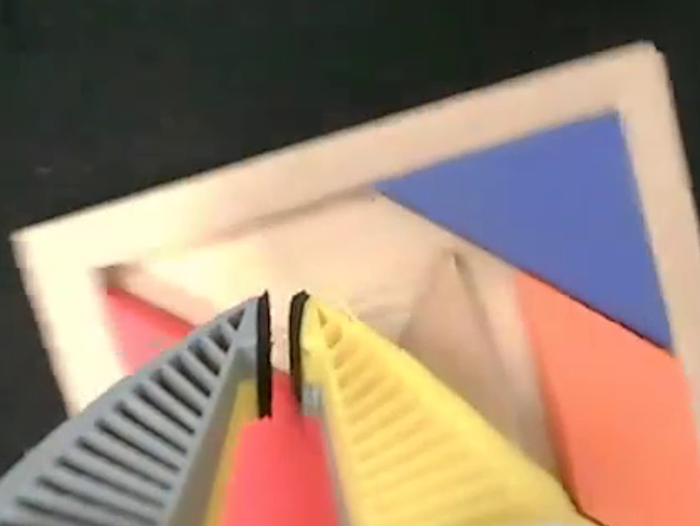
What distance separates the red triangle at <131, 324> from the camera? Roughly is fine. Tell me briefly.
Somewhere near 14 cm.

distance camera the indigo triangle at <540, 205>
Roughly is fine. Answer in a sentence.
The camera is 15 cm from the indigo triangle at <540, 205>.

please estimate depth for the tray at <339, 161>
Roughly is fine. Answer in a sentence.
I'd estimate 14 cm.

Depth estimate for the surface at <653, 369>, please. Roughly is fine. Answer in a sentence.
Its depth is about 16 cm.

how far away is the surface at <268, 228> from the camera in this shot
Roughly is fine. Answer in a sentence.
That's 14 cm.

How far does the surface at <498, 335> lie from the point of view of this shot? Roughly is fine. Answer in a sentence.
I'd estimate 15 cm.

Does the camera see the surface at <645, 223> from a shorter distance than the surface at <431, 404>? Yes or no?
No.

